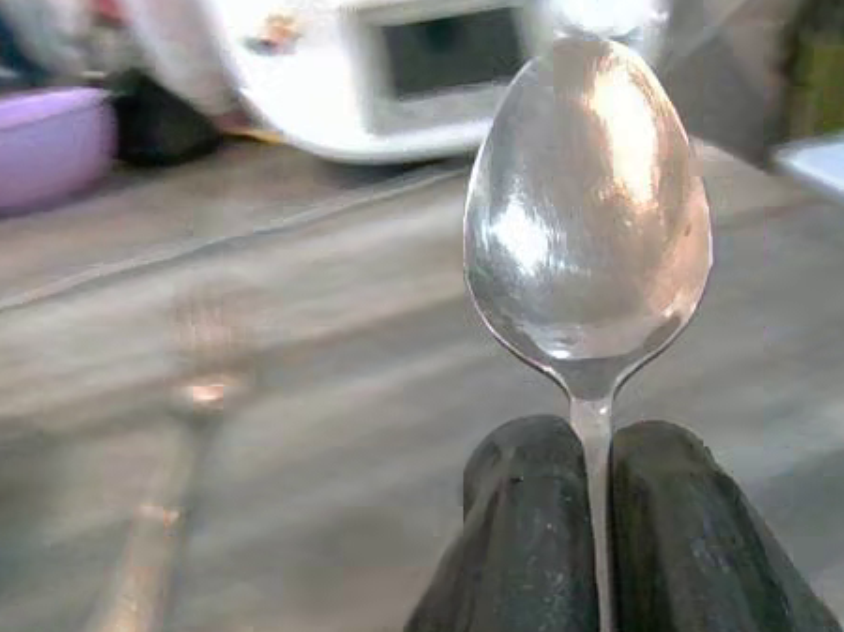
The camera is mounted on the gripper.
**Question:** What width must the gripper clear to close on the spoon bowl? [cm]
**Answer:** 4.1

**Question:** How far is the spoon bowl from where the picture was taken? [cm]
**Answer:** 12.5

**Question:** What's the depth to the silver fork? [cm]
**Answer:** 20.9

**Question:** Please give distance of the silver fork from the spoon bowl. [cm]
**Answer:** 16.3

